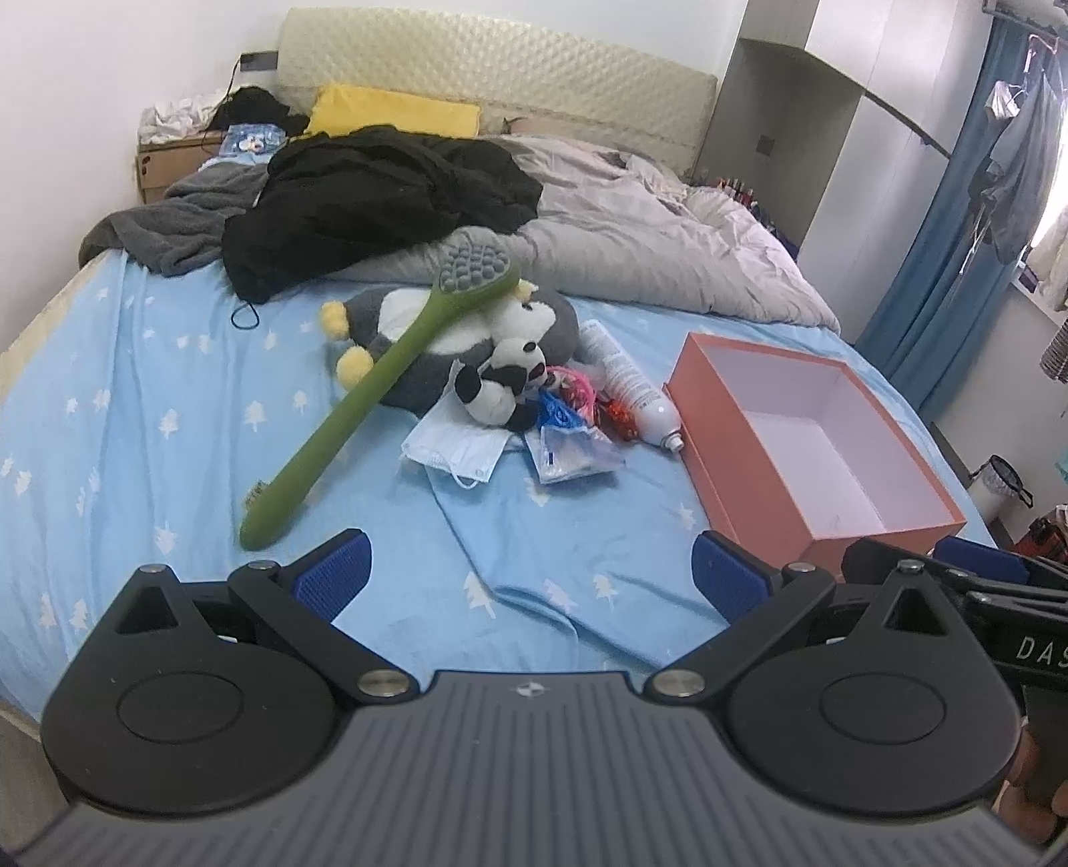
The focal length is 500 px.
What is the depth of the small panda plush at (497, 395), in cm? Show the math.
Actual size ≈ 10.0 cm
Endpoints: (470, 414), (545, 365)
Size in pixels = √((545 - 470)² + (414 - 365)²) = 90 px
Distance from the camera = focal length · actual size / size in pixels = 500 · 10.0 / 90 = 55.6 cm
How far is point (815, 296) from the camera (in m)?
1.170
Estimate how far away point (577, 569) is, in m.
0.456
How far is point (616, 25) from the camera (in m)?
1.581
